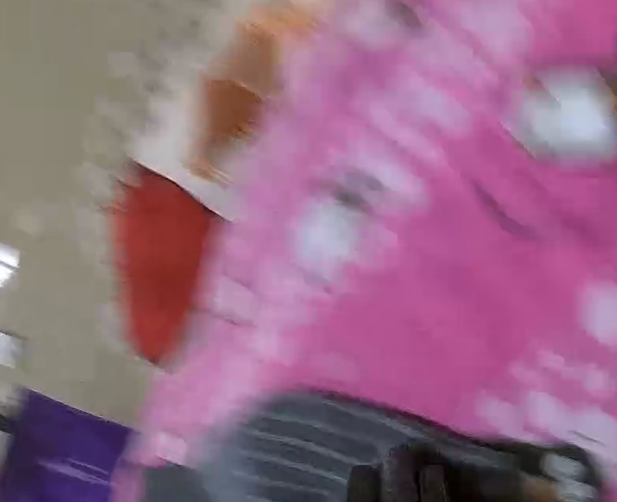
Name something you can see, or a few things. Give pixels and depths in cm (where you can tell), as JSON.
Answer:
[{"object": "garment", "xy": [299, 445]}, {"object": "red cushion", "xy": [165, 265], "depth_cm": 88.4}, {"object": "purple bag", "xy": [63, 477], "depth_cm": 72.1}]

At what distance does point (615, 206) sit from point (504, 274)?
40 mm

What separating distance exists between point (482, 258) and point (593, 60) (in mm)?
76

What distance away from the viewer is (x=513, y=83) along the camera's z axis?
0.154m

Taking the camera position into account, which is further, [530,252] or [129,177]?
[129,177]

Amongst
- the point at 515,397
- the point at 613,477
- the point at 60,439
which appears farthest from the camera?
the point at 60,439

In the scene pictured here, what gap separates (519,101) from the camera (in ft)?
0.493

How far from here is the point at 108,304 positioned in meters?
1.200

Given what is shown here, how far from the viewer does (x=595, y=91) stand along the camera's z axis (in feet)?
0.410

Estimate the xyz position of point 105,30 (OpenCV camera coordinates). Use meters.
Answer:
(-0.426, -0.468, 0.871)

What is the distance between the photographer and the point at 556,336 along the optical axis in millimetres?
117

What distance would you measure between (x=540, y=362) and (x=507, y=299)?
0.073ft

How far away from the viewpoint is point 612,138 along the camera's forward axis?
118 millimetres

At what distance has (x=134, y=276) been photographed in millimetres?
921

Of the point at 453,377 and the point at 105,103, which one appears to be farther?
the point at 105,103

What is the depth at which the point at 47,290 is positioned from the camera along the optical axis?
141.2 cm

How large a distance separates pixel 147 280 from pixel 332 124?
721 mm

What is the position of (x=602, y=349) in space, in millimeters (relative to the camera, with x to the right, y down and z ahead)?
(73, 22, 104)
